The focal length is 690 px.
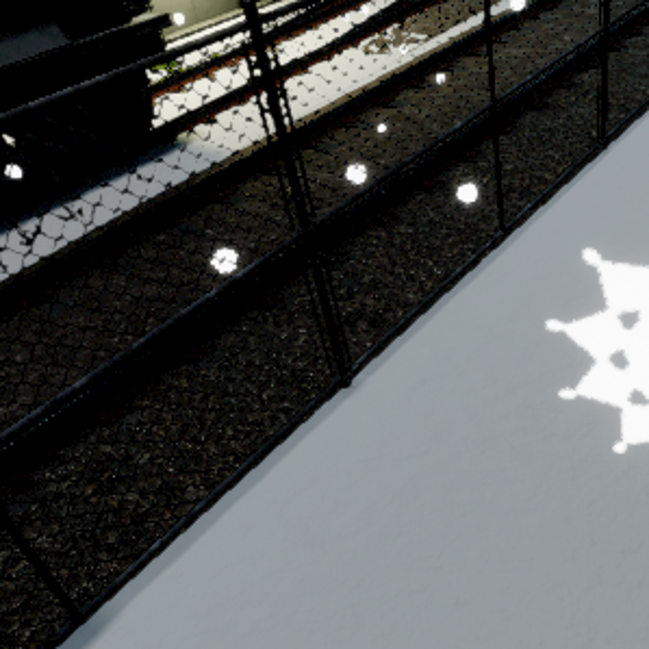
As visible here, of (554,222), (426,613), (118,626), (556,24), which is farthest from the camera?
(556,24)

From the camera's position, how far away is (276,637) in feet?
9.67

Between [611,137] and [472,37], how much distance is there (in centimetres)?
421

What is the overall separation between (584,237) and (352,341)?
211 cm

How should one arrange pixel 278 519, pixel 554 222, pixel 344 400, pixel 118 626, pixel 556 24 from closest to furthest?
pixel 118 626 → pixel 278 519 → pixel 344 400 → pixel 554 222 → pixel 556 24

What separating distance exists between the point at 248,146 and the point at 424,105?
228 centimetres

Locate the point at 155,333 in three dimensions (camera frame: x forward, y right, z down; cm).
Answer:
(327, -76, 6)

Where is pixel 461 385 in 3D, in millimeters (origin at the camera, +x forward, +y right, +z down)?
(4170, 849, 391)

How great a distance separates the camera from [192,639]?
304 centimetres

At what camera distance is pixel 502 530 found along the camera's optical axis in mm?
3291

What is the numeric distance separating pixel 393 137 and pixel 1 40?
4.14 metres

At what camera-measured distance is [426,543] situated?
10.7ft

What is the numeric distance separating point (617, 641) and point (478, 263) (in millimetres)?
3160

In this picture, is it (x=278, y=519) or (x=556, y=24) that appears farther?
(x=556, y=24)

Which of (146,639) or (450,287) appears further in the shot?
(450,287)

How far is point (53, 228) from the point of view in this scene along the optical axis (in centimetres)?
790

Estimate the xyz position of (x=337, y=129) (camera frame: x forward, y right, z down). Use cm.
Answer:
(870, 20, -228)

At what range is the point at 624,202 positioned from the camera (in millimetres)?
5771

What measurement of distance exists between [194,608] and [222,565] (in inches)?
10.5

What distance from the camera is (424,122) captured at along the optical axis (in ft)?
27.2

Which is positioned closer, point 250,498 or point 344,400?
point 250,498

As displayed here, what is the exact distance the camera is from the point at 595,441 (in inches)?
148

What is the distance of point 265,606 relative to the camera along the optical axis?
3.11 meters
